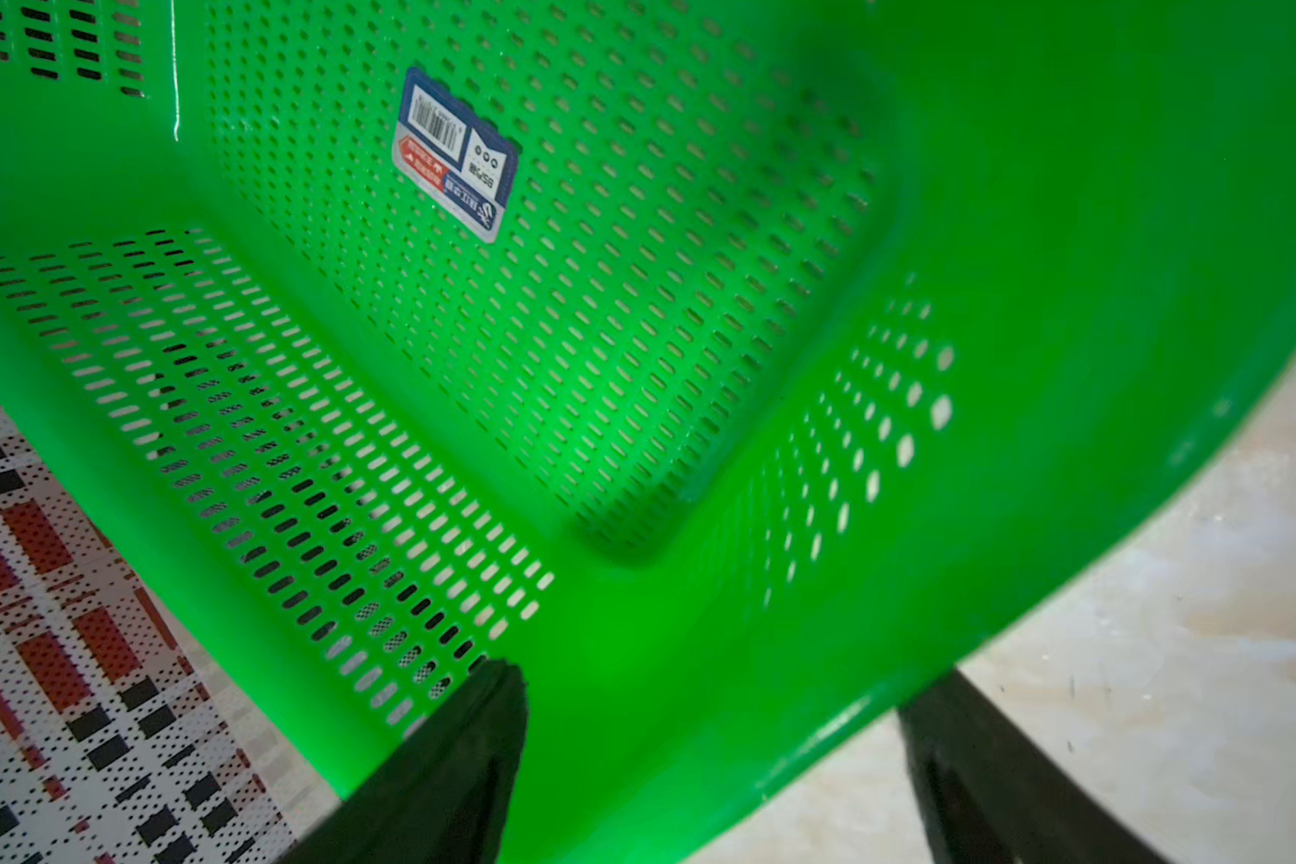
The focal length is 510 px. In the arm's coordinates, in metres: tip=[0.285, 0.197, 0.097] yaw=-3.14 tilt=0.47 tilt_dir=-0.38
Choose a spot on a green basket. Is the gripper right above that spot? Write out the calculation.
Green basket: pixel (667, 496)
Going straight down, the gripper lands at: (817, 496)
Error right in the picture: about -0.054 m
Error up in the picture: about -0.009 m
Picture right, in the arm's axes = (cos(yaw), sin(yaw)) = (cos(-3.14), sin(-3.14)) = (-1.000, -0.002)
Picture up, in the arm's axes = (-sin(yaw), cos(yaw)) = (0.002, -1.000)
Move = error right * picture right + error up * picture up = -0.054 * (-1.000, -0.002) + (-0.009) * (0.002, -1.000) = (0.054, 0.009) m
Goal = tip + move = (0.285, 0.197) + (0.054, 0.009) = (0.339, 0.206) m
Distance to move = sqrt(0.054^2 + 0.009^2) = 0.055 m
Lined up (within 0.02 m)? 0.055 >= 0.02, so no
